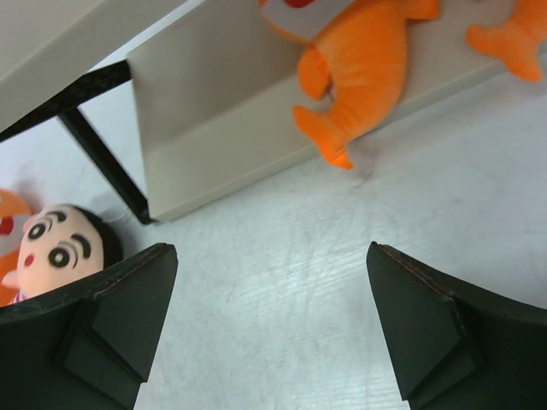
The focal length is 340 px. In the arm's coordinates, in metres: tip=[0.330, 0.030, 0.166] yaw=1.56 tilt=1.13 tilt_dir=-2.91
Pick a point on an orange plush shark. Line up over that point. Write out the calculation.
Orange plush shark: pixel (354, 38)
Going straight down, the gripper lands at: (353, 260)
Error right in the image ≈ 0.024 m
Error up in the image ≈ 0.164 m
Image right, in the arm's axes = (cos(yaw), sin(yaw)) = (cos(1.56), sin(1.56)) = (0.011, 1.000)
Image up, in the arm's axes = (-sin(yaw), cos(yaw)) = (-1.000, 0.011)
Move = error right * image right + error up * image up = 0.024 * (0.011, 1.000) + 0.164 * (-1.000, 0.011) = (-0.164, 0.026) m
New position = tip + move = (0.330, 0.030) + (-0.164, 0.026) = (0.166, 0.056) m
Distance to move = sqrt((-0.164)^2 + 0.026^2) = 0.166 m
Lined up already (within 0.02 m)? 0.166 >= 0.02, so no
